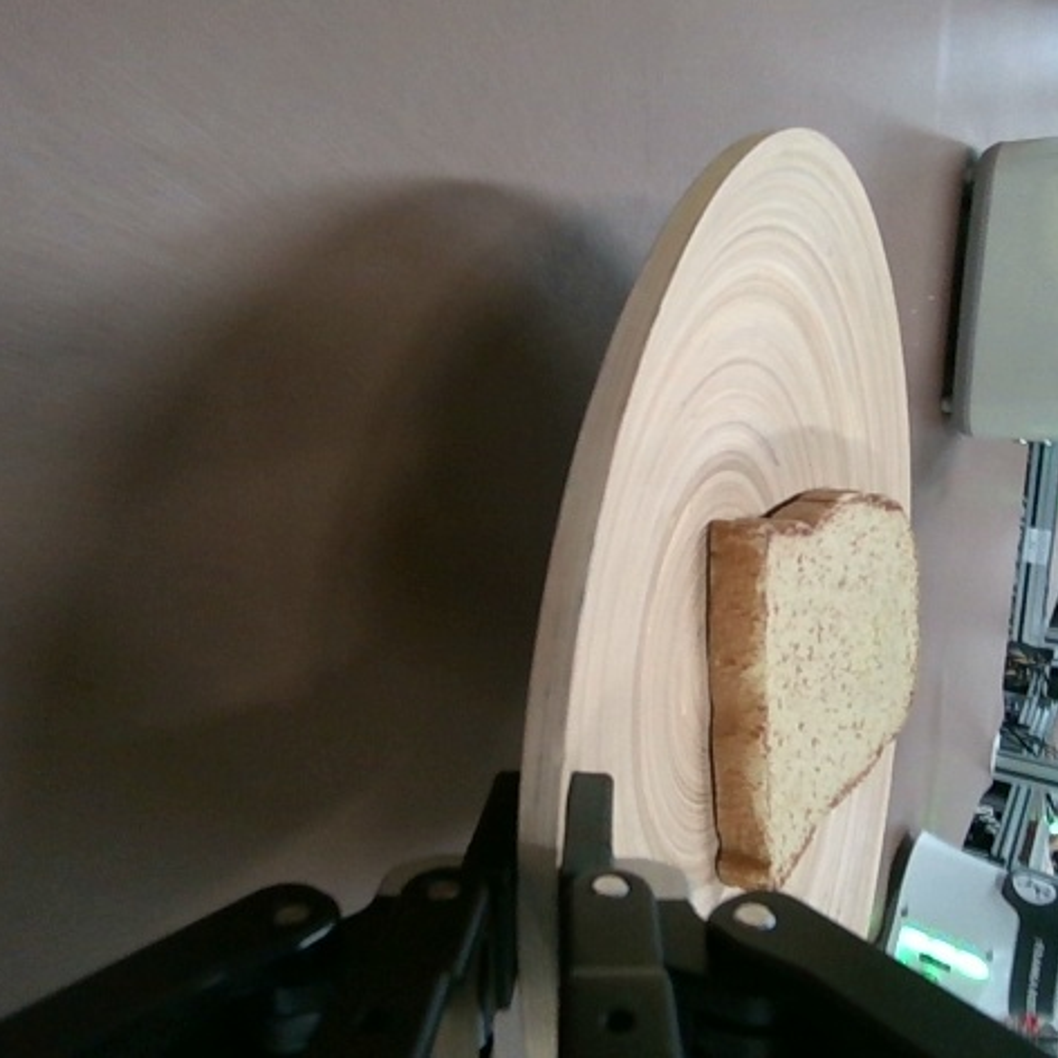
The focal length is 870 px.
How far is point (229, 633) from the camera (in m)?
0.180
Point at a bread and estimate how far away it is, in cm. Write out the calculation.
Position in the image: (812, 599)
Endpoints: (809, 494), (818, 821)
Apparent size = sqrt((818 - 809)^2 + (821 - 494)^2) = 327 px
True size ≈ 11.5 cm
Distance = focal length * true size / apparent size = 870 * 11.5 / 327 = 30.6 cm
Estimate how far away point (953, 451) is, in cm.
82.0
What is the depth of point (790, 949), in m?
0.103
